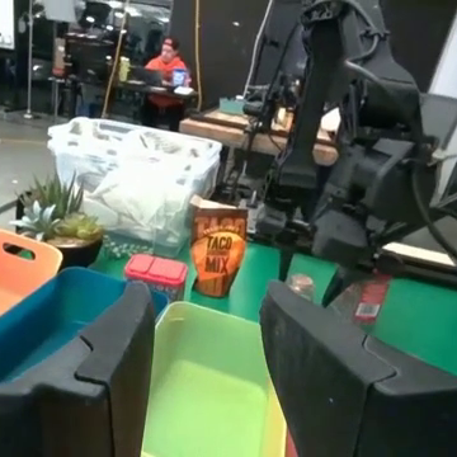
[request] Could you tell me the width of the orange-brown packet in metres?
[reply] Around 0.08 m.
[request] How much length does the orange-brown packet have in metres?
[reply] Around 0.13 m.
